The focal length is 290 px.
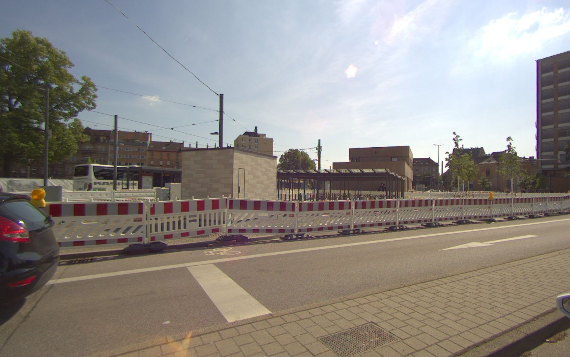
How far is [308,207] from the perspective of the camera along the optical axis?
29.5 ft

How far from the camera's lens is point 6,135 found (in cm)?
3836

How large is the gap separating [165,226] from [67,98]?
42342mm

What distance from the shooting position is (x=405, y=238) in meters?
8.23

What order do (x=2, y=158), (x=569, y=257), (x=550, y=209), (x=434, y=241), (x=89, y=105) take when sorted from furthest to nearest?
(x=89, y=105) → (x=2, y=158) → (x=550, y=209) → (x=434, y=241) → (x=569, y=257)

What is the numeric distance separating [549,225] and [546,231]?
2118 millimetres

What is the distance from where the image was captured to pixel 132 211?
6616 mm

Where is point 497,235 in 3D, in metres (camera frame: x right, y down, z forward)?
(6.19, 1.55, 8.60)

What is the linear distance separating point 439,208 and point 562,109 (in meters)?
89.9

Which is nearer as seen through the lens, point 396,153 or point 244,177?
point 244,177

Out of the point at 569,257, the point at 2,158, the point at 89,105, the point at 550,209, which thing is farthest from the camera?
the point at 89,105

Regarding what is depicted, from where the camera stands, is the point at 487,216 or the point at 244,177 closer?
the point at 244,177

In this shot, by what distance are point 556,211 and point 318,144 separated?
23.3 metres

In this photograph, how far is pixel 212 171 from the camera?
38.8ft

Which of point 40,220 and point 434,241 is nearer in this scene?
point 40,220

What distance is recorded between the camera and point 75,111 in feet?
141

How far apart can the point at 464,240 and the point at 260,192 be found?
329 inches

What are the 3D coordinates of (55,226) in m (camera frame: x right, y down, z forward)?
(-2.60, 0.49, 3.28)

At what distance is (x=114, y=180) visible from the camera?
1076 inches

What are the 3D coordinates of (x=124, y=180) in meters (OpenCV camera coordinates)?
(-15.69, -0.06, 28.24)

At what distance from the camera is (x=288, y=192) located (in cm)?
2916

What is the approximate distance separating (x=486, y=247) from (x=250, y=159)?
29.2 ft

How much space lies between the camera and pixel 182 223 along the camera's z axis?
12022mm
